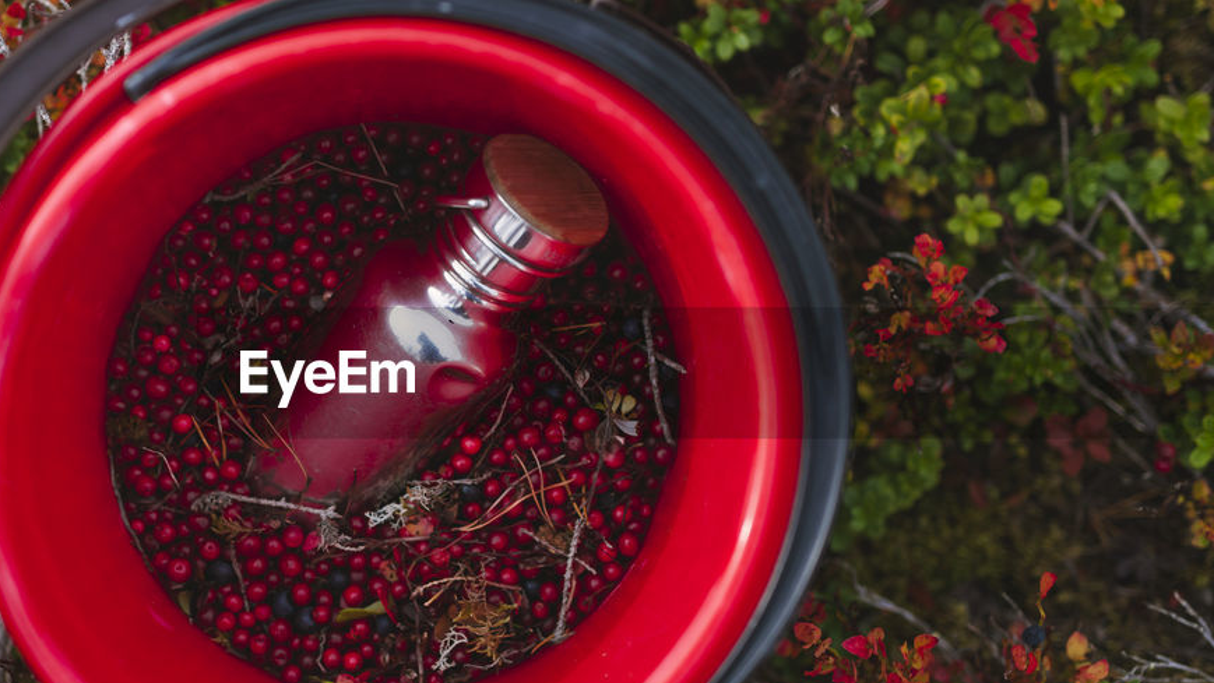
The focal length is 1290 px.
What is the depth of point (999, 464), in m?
0.581
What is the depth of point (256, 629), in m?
0.505
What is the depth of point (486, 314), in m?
0.473
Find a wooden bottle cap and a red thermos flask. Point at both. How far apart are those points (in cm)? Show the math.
Wooden bottle cap: pixel (546, 190), depth ~ 44.3 cm
Red thermos flask: pixel (430, 328), depth ~ 47.4 cm
Gap in the image plane ~ 6.2 cm
Depth gap = 47.4 - 44.3 = 3.1 cm
Straight-line distance = sqrt(gap in the image plane**2 + depth gap**2) = sqrt(6.2**2 + 3.1**2) = 6.9 cm
